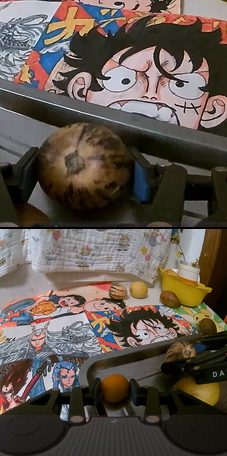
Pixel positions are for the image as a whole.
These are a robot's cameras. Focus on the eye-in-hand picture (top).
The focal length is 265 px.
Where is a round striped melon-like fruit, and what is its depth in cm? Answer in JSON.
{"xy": [84, 170], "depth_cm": 11.0}
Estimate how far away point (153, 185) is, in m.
0.10
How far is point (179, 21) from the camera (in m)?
0.26
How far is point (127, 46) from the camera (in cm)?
24.9
